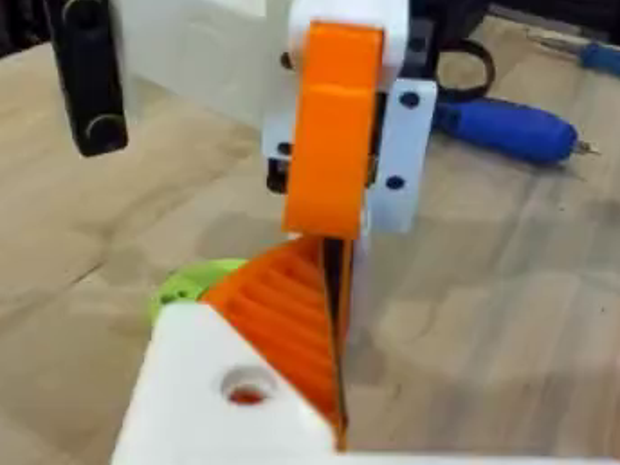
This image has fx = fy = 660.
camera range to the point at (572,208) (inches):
20.6
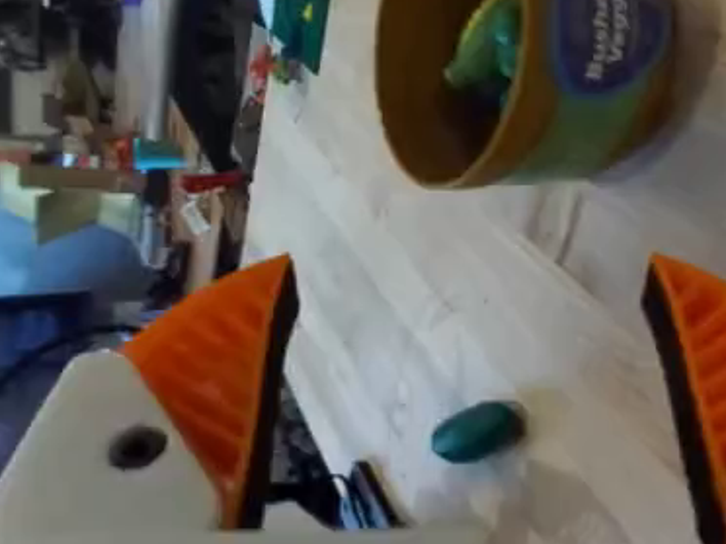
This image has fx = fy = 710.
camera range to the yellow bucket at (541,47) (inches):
10.5
